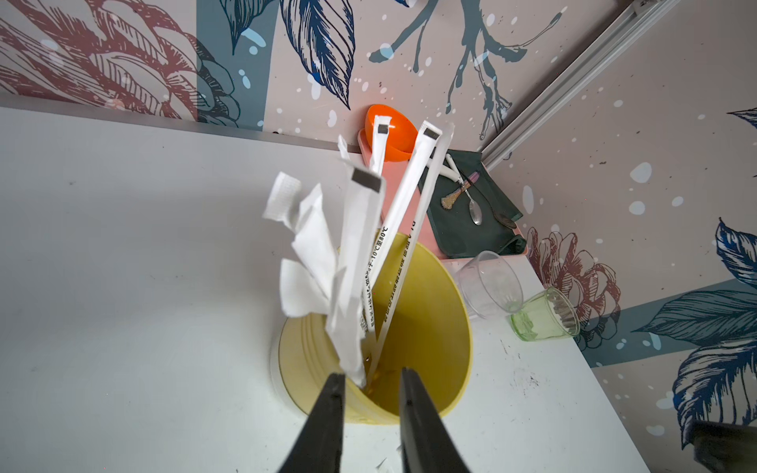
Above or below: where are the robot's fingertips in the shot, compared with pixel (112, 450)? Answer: above
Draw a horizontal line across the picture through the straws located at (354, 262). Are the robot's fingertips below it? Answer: yes
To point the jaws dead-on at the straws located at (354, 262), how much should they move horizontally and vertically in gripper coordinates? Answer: 0.7 centimeters left and 3.4 centimeters up
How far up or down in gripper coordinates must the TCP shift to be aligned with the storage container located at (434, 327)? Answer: 7.6 centimeters down
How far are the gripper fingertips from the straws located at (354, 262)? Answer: 4.0 centimeters
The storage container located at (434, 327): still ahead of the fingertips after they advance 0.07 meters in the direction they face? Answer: yes
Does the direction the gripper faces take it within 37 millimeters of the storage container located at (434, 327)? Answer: no
